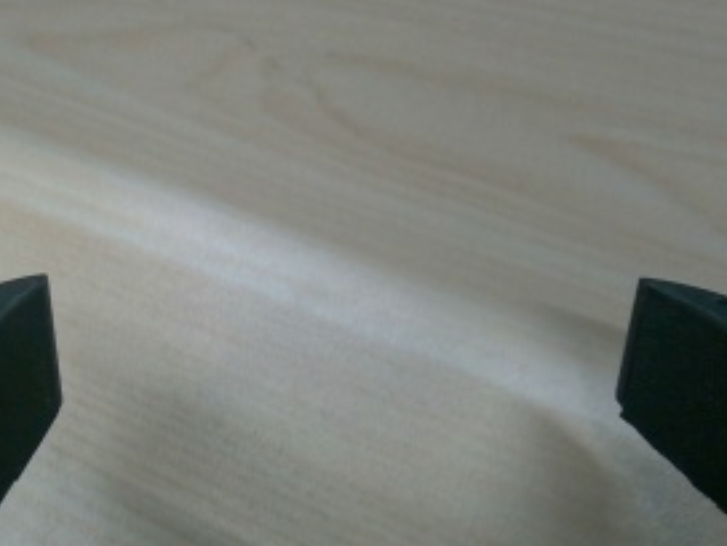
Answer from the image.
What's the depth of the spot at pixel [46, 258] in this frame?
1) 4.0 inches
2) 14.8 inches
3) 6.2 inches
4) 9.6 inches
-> 3)
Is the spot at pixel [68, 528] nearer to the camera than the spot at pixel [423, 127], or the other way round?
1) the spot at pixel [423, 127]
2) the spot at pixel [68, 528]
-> 2)
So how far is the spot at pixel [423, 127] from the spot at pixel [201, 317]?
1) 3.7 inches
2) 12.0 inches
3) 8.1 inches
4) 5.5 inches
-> 1)
